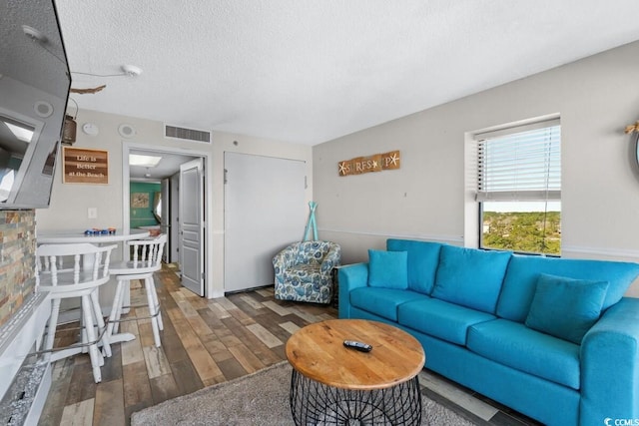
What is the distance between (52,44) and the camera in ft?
3.84

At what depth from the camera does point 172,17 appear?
5.66 feet

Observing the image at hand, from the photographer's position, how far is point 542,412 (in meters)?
1.62

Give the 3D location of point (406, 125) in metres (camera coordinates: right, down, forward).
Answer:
(1.05, -1.05, 3.53)

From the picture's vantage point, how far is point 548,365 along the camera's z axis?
1595 mm

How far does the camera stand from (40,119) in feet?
4.06

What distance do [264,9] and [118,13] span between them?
2.75 feet

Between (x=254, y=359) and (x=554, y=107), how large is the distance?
3.21m

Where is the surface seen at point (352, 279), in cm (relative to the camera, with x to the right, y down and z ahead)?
(34, 67, 296)

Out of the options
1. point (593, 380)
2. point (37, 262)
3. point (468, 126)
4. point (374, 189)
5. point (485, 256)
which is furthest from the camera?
point (374, 189)

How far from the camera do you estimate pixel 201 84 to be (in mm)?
2648

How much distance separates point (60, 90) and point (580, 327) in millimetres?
3072

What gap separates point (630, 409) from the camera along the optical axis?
1.39 metres

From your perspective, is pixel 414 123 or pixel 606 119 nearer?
pixel 606 119

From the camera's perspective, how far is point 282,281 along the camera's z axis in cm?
388

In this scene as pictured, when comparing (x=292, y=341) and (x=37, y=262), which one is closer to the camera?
(x=292, y=341)

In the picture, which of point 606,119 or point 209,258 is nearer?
point 606,119

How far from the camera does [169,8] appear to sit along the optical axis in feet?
5.41

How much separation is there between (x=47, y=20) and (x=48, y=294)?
1653 millimetres

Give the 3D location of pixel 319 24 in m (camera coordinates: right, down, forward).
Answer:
(0.00, -1.16, 1.80)

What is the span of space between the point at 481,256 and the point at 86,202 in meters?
4.10

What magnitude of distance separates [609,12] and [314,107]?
2.32 m

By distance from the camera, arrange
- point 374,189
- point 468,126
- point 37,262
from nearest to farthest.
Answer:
point 37,262 → point 468,126 → point 374,189
